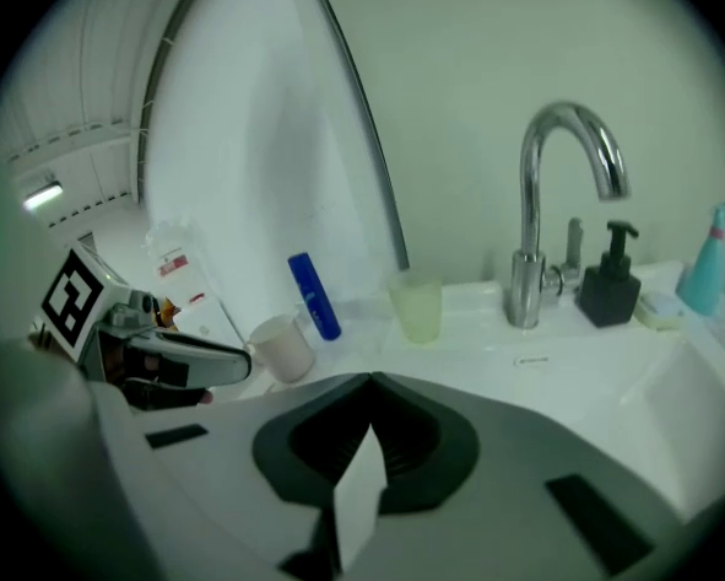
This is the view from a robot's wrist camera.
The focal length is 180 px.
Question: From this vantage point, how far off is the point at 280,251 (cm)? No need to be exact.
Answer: It's 48 cm away.

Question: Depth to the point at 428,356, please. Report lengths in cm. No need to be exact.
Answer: 26 cm, roughly.

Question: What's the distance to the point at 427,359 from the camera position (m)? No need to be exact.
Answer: It's 0.26 m away.

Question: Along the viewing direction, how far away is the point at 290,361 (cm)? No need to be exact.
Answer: It's about 29 cm away.

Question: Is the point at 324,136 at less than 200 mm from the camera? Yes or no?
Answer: No.

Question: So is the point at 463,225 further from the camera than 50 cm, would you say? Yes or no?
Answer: No.

